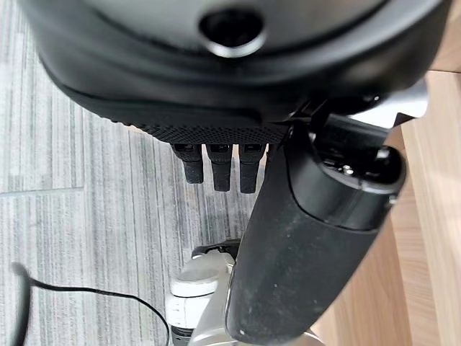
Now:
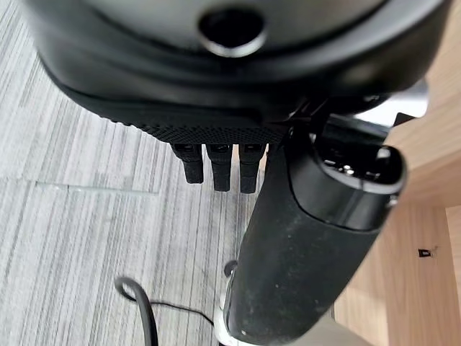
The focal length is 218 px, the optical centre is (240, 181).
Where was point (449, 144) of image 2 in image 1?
hidden
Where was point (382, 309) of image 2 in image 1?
hidden
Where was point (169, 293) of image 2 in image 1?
[115, 286]
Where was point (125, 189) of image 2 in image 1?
[45, 189]
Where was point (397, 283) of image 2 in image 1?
hidden
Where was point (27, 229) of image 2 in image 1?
out of view
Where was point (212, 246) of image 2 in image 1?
[153, 232]
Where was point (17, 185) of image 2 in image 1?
out of view
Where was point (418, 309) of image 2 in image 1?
hidden
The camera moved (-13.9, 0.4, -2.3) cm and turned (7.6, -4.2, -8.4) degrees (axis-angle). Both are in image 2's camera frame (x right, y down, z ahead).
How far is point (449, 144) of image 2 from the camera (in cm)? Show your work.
In image 1: hidden, so can't triangulate
Depth by eye ≈ 33.3 cm
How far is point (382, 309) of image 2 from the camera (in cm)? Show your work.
In image 1: hidden, so can't triangulate
Depth by eye ≈ 58.0 cm
